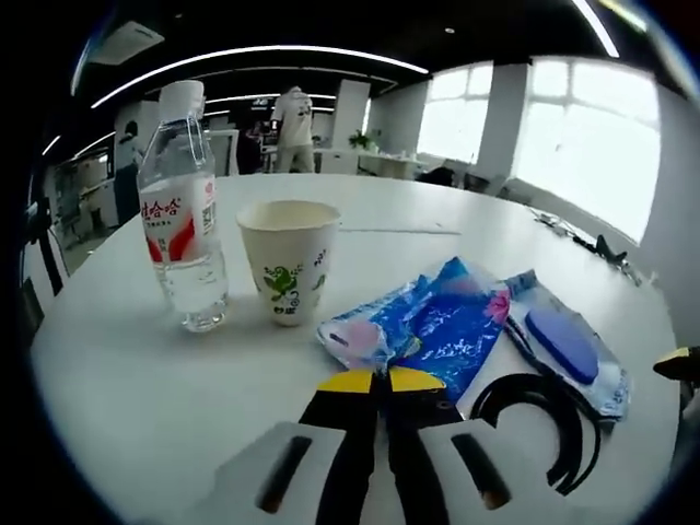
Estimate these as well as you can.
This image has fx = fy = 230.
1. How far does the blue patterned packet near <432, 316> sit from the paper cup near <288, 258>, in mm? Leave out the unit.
103
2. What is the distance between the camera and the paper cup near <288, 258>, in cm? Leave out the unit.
13.6
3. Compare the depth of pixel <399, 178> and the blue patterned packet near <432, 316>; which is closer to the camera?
blue patterned packet near <432, 316>
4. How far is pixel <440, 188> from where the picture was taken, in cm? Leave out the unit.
91.2
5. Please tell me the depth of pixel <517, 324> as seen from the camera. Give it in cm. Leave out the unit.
19.1
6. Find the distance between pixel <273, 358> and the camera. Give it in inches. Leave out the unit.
5.5
